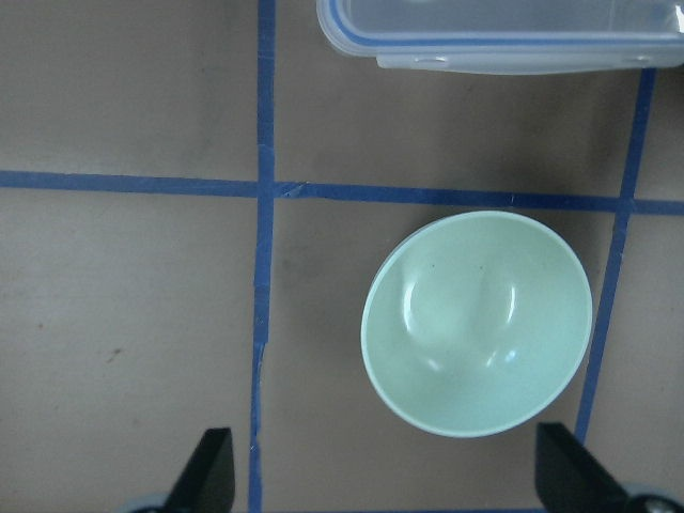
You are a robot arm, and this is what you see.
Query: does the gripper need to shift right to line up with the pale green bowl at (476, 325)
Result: yes
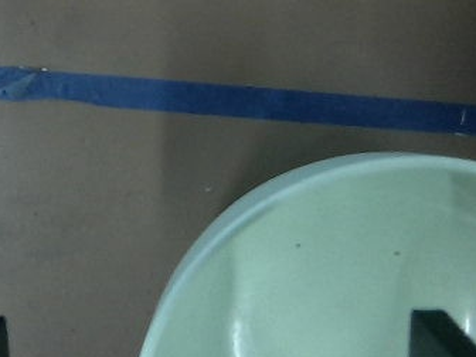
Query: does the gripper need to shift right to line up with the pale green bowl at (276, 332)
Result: yes
